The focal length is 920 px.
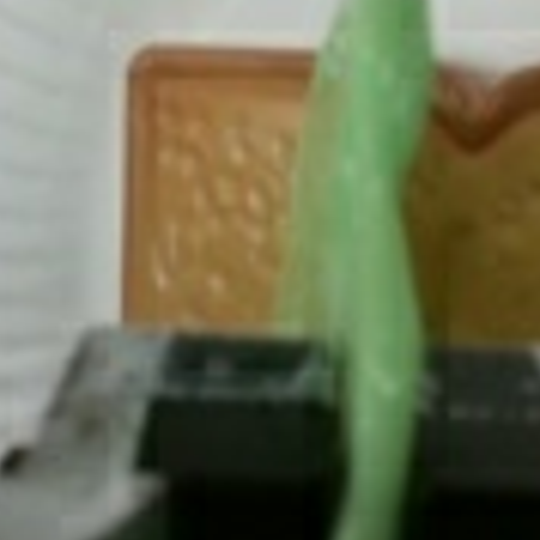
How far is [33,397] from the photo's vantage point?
6.54 inches

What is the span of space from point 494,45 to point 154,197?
0.05 meters

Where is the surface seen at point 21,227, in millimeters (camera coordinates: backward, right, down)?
(-160, -42, -7)

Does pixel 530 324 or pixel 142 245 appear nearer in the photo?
pixel 530 324

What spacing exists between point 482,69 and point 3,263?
89 millimetres

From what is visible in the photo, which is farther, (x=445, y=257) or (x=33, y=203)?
(x=33, y=203)

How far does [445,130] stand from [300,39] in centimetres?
3.8

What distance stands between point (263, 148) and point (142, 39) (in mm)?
37

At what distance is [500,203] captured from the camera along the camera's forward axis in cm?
10.2

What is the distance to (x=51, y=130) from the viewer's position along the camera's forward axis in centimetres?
15.4

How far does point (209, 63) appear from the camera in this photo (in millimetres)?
124

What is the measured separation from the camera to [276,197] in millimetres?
119

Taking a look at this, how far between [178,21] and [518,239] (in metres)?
0.07

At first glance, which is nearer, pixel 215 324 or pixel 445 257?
pixel 445 257

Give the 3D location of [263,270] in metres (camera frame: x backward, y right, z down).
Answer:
(-0.122, -0.001, 0.000)

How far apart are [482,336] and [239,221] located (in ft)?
0.12

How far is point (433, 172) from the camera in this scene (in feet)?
0.34

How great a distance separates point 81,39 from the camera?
0.480 feet

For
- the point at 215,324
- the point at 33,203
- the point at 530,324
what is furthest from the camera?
the point at 33,203

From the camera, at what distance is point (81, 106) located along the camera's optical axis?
5.96 inches

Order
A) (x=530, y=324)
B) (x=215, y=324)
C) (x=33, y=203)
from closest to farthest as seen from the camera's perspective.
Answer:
(x=530, y=324) → (x=215, y=324) → (x=33, y=203)

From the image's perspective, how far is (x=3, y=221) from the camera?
0.16 m

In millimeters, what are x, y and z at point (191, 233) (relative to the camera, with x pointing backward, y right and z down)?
(-129, -11, -5)
